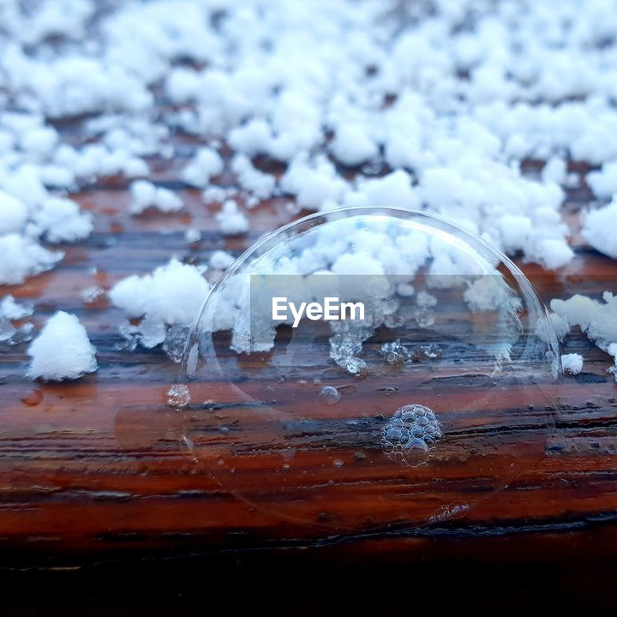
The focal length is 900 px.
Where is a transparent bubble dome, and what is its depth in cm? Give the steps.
Position in the image: (370, 372)
Edge pixels: (172, 389), (558, 359)
Size in pixels = √((558 - 172)² + (389 - 359)²) = 387 px
Physical size ≈ 2.6 cm
Distance = focal length · physical size / size in pixels = 900 · 2.6 / 387 = 6.0 cm
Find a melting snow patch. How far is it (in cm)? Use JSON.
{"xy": [62, 350], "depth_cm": 6.4}
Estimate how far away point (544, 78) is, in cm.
9.6
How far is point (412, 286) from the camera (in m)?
0.065
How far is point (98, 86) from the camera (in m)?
0.091
